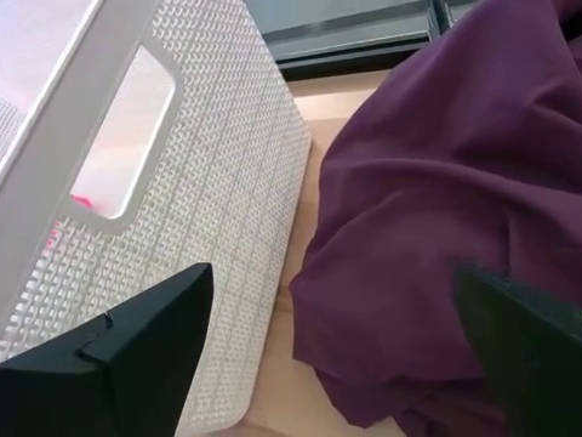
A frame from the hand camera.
In the approach direction, what's the distance between the fingertips and the maroon cloth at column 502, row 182?
(A) 12.6 centimeters
(B) 17.9 centimeters
(C) 8.8 centimeters
(D) 25.4 centimeters
=> (C)
If I wanted my jaws lined up with the maroon cloth, how far would I slide sideways?
(A) left by 8.5 centimeters
(B) right by 8.5 centimeters
=> (B)
